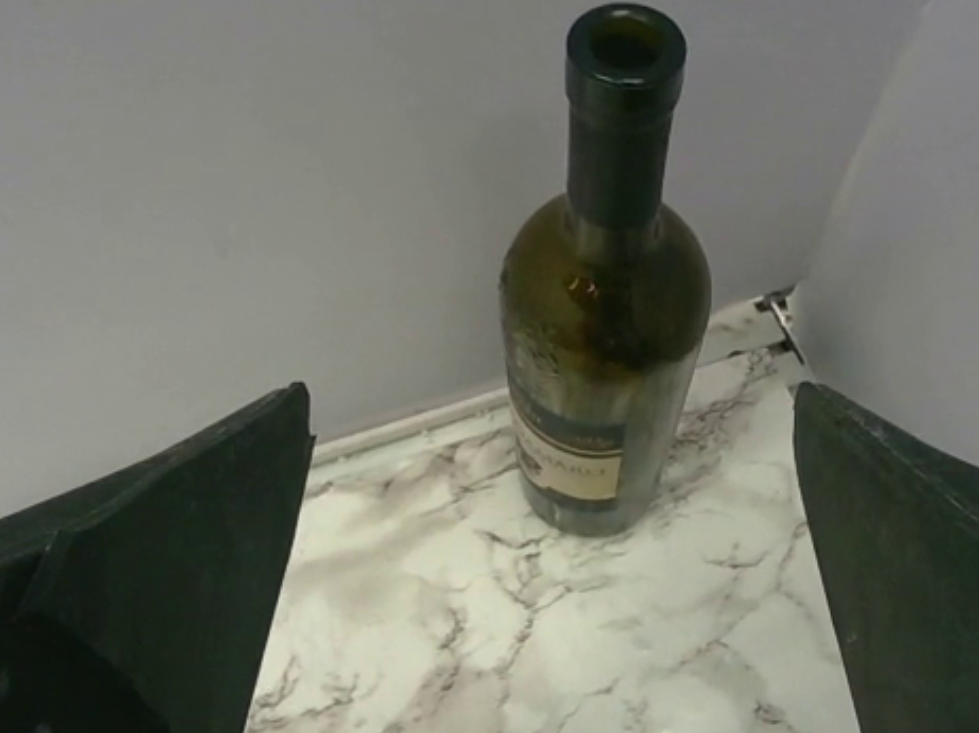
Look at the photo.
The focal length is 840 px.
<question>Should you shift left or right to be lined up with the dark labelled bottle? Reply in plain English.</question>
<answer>To reach the dark labelled bottle, the hand has to go right.</answer>
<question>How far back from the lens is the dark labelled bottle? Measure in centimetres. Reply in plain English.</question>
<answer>The distance from the camera to the dark labelled bottle is 26.2 centimeters.</answer>
